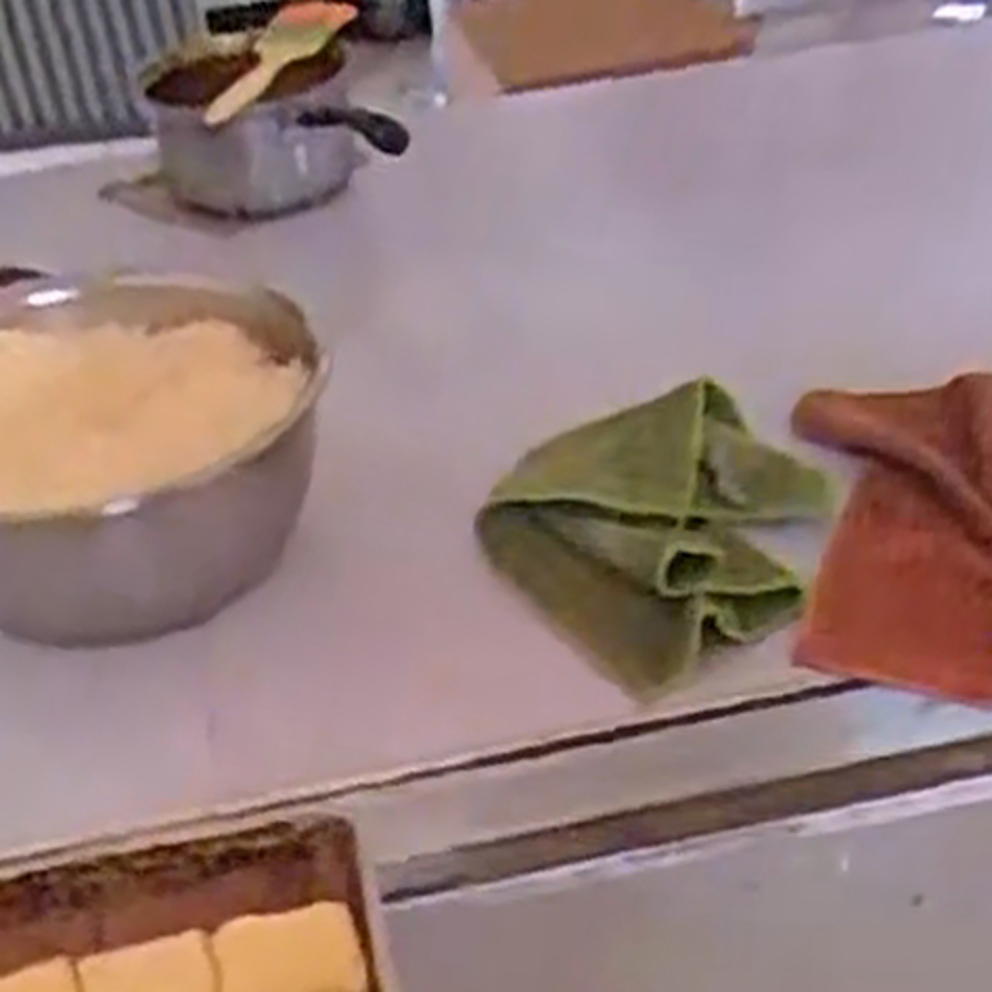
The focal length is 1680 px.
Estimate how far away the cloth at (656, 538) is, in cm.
86.8
